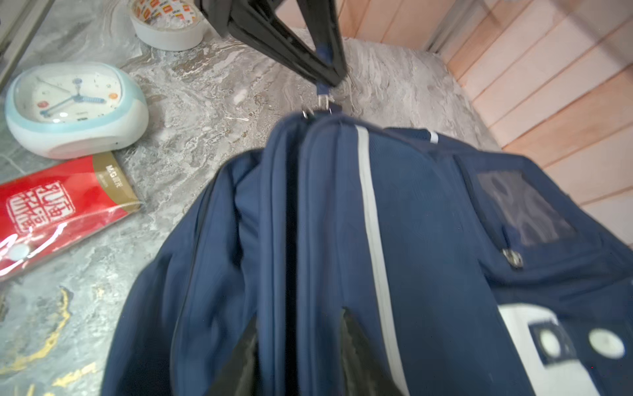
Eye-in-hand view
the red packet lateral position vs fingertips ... Left: 20.4 centimetres
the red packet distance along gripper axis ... 10.8 centimetres
